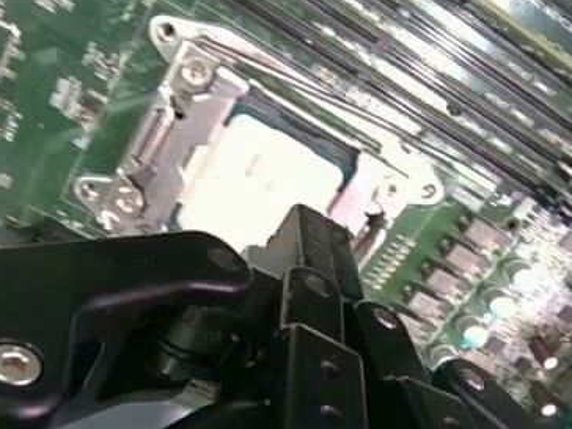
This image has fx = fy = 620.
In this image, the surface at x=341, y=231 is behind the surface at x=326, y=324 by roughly 50 millimetres.
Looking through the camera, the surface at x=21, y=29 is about 186 millimetres away.
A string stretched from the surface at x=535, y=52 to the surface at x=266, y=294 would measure 123 millimetres.
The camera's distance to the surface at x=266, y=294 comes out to 119 millimetres.
